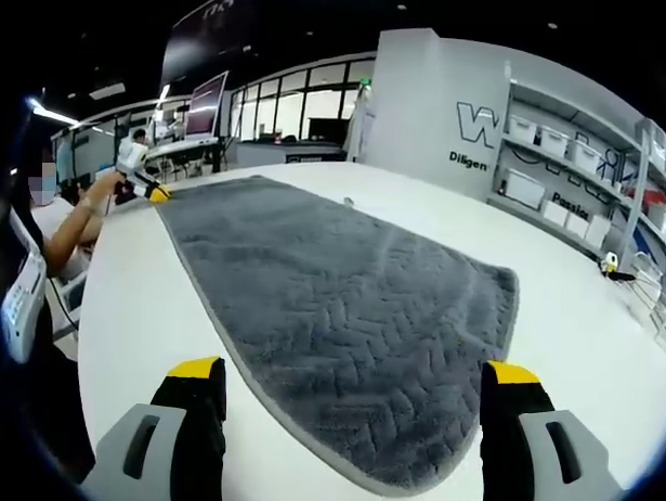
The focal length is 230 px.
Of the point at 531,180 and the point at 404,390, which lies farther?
the point at 531,180

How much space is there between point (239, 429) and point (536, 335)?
0.310m

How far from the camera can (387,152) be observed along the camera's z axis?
268.4 centimetres

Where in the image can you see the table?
(129,303)

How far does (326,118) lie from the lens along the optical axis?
11.476ft

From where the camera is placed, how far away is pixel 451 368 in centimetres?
14.4

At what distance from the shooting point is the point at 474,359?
148mm

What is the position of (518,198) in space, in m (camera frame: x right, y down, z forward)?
(1.719, -0.510, 1.590)

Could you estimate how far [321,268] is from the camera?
0.256m

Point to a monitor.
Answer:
(206,102)

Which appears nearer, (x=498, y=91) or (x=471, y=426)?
(x=471, y=426)

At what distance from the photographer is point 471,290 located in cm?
23.8

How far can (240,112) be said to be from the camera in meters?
5.583

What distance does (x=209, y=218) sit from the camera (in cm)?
35.7

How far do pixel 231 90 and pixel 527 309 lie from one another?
795.9 centimetres

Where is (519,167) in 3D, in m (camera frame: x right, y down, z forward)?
(1.966, -0.925, 1.728)

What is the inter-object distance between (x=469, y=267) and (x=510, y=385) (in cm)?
25.5

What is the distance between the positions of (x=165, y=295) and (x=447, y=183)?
2790 millimetres

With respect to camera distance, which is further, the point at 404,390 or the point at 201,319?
the point at 201,319
